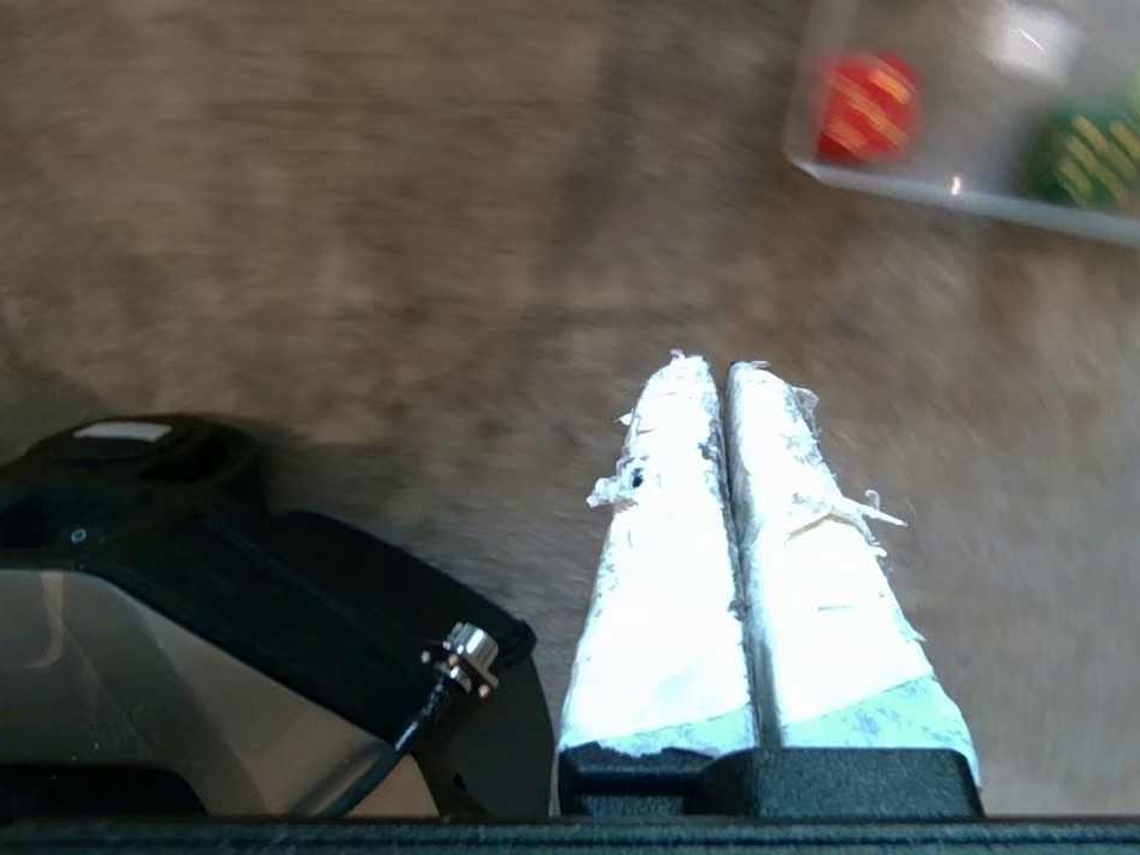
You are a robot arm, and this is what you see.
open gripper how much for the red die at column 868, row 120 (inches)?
2.0 inches
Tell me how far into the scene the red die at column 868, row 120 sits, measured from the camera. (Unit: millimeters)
393 millimeters
